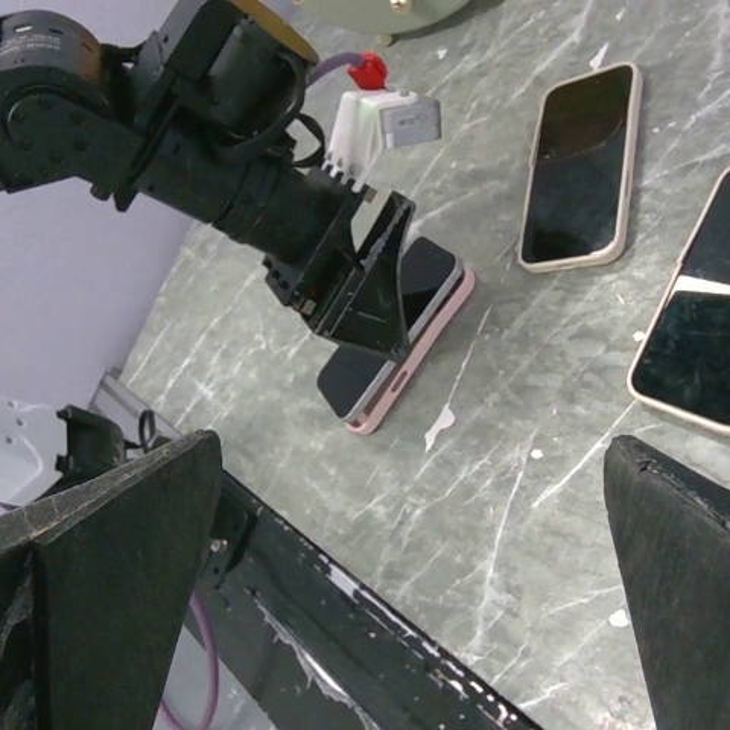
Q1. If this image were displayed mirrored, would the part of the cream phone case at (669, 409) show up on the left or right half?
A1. left

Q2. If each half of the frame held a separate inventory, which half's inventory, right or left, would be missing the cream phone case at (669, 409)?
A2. left

